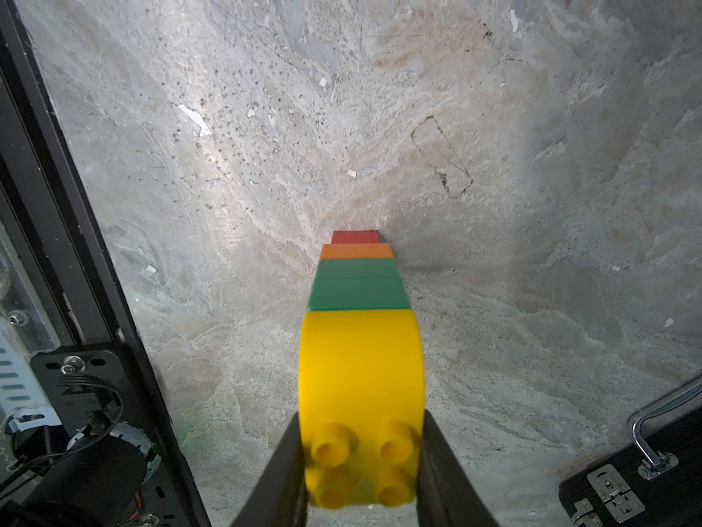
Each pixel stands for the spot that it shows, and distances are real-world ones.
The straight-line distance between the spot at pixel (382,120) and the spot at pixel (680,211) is 24.1 cm.
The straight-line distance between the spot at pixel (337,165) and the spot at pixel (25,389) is 29.9 cm.
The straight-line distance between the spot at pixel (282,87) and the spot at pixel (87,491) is 30.6 cm.
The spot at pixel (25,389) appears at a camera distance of 24.4 cm.
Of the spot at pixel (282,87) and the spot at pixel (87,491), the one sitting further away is the spot at pixel (87,491).
